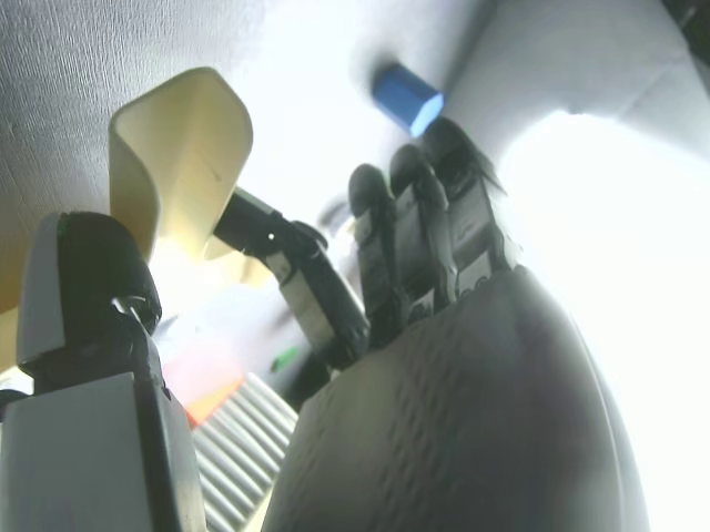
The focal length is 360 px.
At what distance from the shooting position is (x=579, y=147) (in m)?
0.31

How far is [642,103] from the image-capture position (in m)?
0.27

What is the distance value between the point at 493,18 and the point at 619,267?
0.26 meters

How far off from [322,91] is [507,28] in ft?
0.67

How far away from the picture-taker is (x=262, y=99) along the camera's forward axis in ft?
0.57

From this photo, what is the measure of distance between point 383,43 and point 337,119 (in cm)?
5.1

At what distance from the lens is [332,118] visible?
0.23 meters

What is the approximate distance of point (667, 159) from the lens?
276 millimetres

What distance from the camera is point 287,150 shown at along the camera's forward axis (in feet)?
0.72

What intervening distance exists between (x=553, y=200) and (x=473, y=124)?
4.21 inches

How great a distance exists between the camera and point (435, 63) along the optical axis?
289 millimetres

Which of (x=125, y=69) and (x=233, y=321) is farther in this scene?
(x=233, y=321)

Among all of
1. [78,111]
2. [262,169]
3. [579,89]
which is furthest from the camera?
[579,89]

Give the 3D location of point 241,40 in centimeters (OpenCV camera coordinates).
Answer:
(-5.5, -9.6, 14.3)

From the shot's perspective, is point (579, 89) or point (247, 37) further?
point (579, 89)

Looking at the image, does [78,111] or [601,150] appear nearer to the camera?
[78,111]

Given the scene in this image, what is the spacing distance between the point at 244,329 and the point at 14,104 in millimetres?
298

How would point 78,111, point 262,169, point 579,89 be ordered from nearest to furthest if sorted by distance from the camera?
point 78,111
point 262,169
point 579,89

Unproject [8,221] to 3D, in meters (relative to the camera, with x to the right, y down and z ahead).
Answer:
(-0.125, -0.021, 0.120)

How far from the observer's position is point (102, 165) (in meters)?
0.13

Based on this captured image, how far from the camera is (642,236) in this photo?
32.1 cm

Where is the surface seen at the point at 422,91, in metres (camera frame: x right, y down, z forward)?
(0.027, -0.124, 0.236)

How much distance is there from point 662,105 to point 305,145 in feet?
0.85
